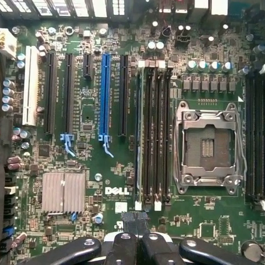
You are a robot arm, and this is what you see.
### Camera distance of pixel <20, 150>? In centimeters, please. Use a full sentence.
The range from the camera to pixel <20, 150> is 24.0 centimetres.

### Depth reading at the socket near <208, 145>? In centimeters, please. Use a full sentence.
Looking through the camera, the socket near <208, 145> is about 24.8 centimetres away.

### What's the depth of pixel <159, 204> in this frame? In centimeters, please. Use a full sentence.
From the lens, pixel <159, 204> is about 22.6 centimetres away.

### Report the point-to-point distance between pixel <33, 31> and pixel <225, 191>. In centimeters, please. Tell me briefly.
Straight-line distance, pixel <33, 31> to pixel <225, 191>: 28.8 centimetres.

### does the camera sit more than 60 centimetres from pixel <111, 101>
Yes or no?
no

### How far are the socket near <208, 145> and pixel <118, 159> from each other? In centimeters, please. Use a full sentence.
The distance of the socket near <208, 145> from pixel <118, 159> is about 10.3 centimetres.

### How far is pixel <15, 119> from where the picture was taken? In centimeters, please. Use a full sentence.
The estimated depth of pixel <15, 119> from the camera is 23.8 centimetres.

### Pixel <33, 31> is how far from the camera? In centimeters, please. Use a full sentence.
The distance between the lens and pixel <33, 31> is 24.8 centimetres.

